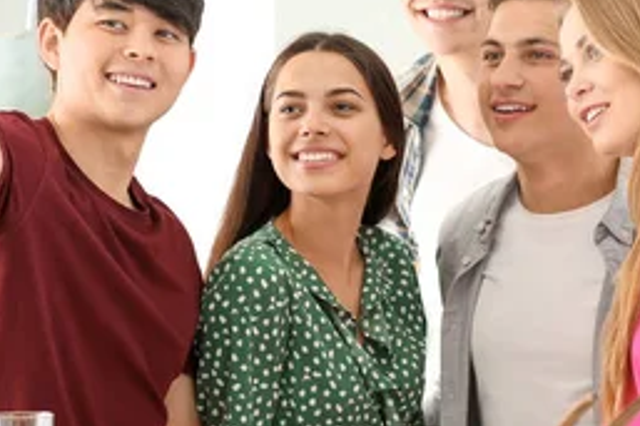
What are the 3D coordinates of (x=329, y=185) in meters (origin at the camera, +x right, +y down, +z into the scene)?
(0.01, -0.04, 3.13)

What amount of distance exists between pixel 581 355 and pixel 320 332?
37 cm

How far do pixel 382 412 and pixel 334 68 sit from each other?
19.2 inches

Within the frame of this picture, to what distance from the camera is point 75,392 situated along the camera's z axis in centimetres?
281

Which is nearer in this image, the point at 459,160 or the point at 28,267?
the point at 28,267

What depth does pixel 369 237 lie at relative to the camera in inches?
127

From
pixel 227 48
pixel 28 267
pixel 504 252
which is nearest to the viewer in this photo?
pixel 28 267

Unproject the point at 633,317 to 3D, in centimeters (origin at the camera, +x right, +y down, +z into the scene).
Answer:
(37, 12, 272)

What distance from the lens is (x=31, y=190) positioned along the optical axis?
277 centimetres

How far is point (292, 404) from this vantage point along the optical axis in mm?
2997

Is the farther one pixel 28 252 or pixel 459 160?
pixel 459 160

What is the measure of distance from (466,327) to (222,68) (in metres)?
1.84

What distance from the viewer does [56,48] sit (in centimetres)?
305

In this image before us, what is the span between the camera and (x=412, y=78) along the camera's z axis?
389cm

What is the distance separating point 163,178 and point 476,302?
89.4 inches

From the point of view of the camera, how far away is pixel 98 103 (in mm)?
2907

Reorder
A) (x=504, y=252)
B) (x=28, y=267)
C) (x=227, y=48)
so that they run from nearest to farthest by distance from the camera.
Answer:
(x=28, y=267) → (x=504, y=252) → (x=227, y=48)

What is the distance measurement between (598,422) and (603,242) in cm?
26

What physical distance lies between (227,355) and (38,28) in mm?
501

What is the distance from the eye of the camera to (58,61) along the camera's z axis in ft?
9.98

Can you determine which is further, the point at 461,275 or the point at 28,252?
the point at 461,275

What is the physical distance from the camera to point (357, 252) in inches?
126

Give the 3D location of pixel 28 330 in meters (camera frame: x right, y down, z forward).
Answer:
(-0.35, 0.14, 2.76)
